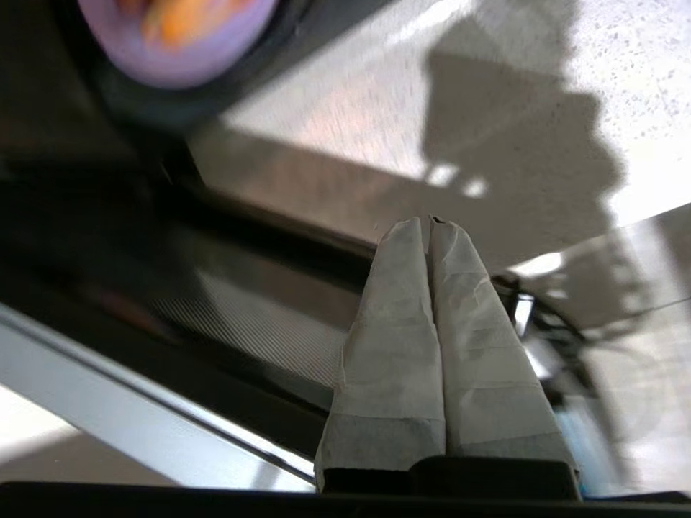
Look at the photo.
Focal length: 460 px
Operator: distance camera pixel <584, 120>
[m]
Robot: Pixel <584, 120> sits about 0.338 m away.
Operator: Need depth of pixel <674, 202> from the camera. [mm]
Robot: About 324 mm from the camera.
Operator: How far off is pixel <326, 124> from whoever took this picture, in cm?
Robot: The depth is 41.5 cm.
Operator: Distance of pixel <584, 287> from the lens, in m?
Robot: That's 0.365 m.
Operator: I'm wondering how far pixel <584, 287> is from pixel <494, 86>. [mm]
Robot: Close to 178 mm.
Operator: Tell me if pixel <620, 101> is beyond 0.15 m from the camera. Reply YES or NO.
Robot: YES
